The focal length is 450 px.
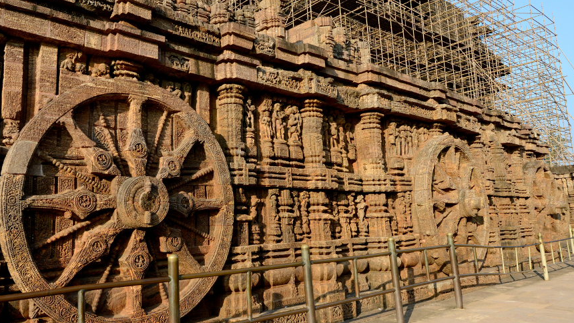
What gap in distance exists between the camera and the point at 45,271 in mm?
4163

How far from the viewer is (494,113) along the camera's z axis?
13831 mm

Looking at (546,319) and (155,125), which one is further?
(546,319)

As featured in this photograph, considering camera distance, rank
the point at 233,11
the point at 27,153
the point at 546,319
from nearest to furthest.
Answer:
the point at 27,153, the point at 546,319, the point at 233,11

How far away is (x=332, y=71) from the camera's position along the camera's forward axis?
8510 millimetres

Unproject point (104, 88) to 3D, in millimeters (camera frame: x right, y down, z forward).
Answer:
(-2064, -828, 4899)

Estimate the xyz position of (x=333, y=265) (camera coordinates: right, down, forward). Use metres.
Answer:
(0.70, 1.62, 7.16)

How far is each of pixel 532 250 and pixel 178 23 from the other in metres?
13.2

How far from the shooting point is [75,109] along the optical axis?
185 inches

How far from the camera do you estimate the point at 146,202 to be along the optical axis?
4805 millimetres

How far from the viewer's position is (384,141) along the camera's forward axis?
374 inches

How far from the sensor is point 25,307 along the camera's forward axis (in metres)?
4.01

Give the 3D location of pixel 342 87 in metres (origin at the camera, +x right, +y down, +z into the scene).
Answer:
(1.01, -1.38, 8.64)

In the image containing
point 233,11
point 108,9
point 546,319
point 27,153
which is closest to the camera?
point 27,153

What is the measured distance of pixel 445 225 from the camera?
33.2ft

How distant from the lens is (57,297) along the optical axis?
4006 millimetres

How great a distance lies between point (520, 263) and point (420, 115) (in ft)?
18.5

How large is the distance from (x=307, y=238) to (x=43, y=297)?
4180 mm

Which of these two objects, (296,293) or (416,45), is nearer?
(296,293)

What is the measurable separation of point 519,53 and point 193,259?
984 inches

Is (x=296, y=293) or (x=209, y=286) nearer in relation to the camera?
(x=209, y=286)

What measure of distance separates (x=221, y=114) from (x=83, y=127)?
220 cm

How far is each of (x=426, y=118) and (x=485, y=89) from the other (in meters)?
16.2
